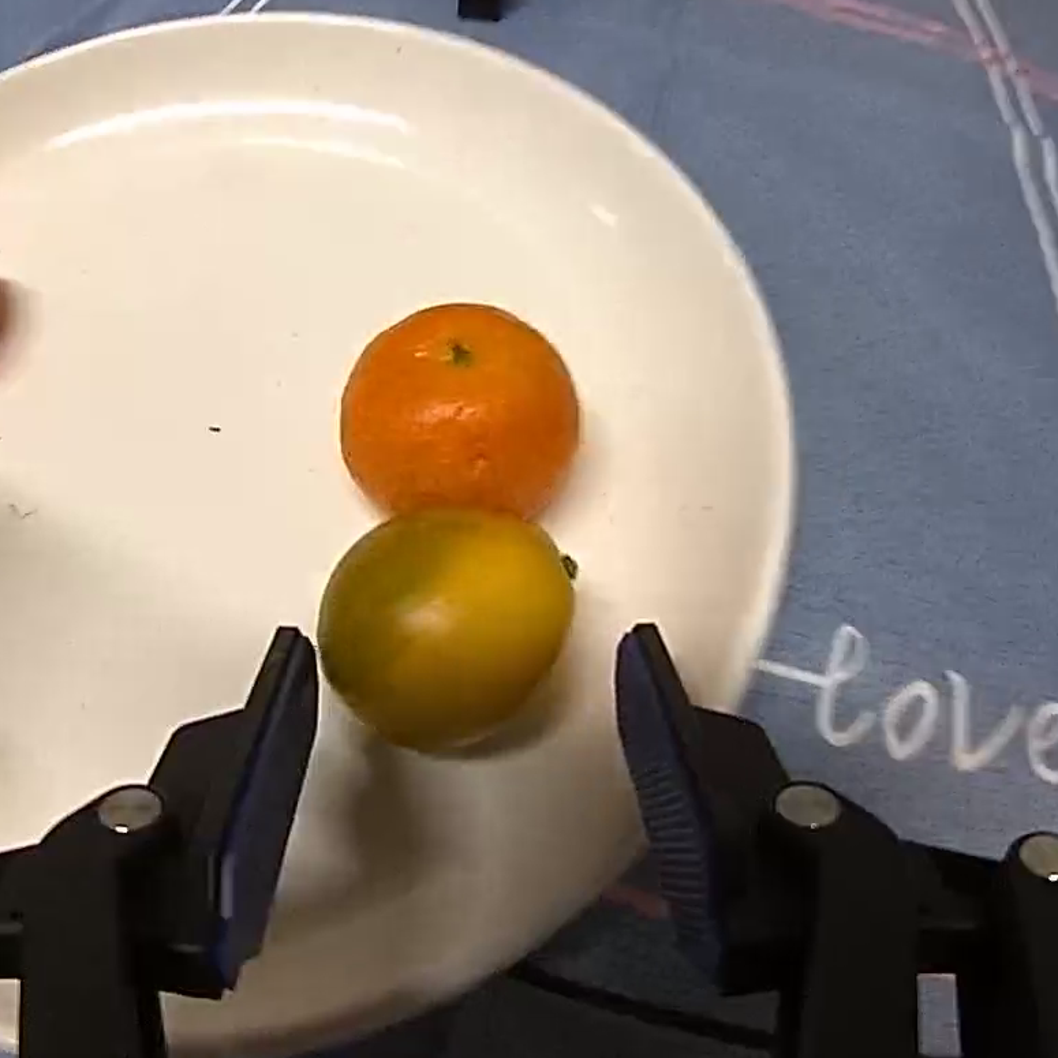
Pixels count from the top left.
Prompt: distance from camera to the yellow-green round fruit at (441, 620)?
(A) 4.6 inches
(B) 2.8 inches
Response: (A) 4.6 inches

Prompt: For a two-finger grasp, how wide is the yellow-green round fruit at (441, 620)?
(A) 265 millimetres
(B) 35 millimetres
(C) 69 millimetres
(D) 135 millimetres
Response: (B) 35 millimetres

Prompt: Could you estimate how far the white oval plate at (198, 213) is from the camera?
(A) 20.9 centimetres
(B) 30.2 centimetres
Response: (A) 20.9 centimetres

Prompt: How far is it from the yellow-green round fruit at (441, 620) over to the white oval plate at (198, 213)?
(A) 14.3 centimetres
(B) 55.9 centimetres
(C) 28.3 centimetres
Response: (A) 14.3 centimetres

